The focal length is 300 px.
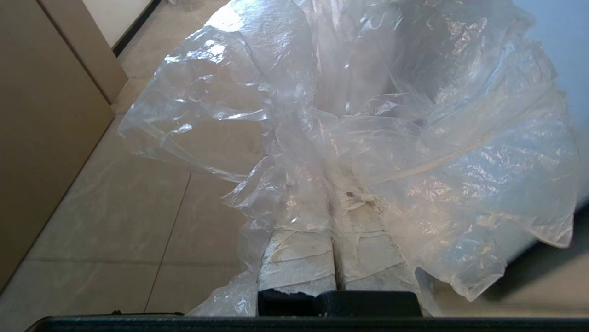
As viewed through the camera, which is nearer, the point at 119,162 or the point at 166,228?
the point at 166,228

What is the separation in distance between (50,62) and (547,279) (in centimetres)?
138.3

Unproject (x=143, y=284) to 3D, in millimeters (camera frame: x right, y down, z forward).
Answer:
(-394, 304, 760)

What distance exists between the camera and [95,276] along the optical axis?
78.0cm

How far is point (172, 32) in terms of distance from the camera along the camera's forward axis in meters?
1.649

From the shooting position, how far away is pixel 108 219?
0.892m

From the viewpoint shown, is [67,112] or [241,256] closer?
[241,256]

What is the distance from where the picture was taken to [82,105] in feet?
3.399

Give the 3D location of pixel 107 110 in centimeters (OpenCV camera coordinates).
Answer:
(-74.1, -21.8, 115.9)

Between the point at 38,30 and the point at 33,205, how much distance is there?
1.708 ft

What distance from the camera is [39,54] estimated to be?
2.901 feet

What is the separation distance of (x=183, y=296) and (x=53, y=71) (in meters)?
0.810

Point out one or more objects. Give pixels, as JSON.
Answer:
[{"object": "trash bag", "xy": [368, 106]}]

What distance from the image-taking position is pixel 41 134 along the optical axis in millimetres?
879

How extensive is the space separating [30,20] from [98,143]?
419 mm

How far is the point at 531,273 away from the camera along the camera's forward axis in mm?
529

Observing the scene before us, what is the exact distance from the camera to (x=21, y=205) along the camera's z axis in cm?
81.8
